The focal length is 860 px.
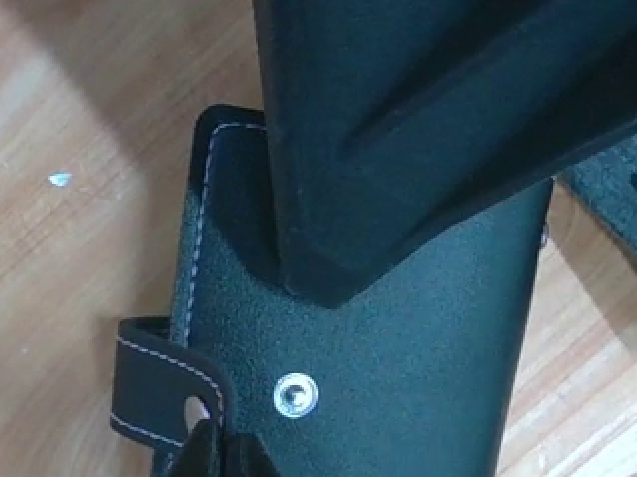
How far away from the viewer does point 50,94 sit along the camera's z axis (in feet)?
0.547

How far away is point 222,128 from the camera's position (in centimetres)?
15.8

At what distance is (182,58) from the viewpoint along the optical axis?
0.174 m

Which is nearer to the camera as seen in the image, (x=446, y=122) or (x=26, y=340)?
(x=446, y=122)

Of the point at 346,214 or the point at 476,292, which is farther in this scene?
the point at 476,292

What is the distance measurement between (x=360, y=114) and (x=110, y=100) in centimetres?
6.3

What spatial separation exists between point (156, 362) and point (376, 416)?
1.72 inches

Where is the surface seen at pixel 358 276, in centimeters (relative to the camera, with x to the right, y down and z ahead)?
(0.7, 0.7, 15.2)

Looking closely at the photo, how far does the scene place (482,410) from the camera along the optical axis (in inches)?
7.02

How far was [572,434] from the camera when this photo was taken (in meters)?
0.214

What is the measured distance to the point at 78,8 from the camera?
16.7cm

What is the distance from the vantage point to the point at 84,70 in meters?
0.168

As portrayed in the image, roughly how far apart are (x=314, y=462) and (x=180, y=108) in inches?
2.95

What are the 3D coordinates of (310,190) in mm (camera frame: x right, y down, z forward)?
(-2, -7, 137)

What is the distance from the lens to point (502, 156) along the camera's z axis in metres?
0.136

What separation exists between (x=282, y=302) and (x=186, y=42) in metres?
0.056

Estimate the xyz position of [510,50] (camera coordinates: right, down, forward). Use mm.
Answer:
(24, -24, 117)

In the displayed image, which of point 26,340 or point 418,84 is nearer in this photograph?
point 418,84

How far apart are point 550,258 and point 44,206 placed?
114 millimetres

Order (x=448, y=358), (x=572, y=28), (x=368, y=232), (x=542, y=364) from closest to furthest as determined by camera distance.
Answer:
(x=572, y=28) < (x=368, y=232) < (x=448, y=358) < (x=542, y=364)

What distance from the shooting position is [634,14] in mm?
121

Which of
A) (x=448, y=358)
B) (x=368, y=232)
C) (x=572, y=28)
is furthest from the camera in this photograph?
(x=448, y=358)

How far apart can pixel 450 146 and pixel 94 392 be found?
0.299ft
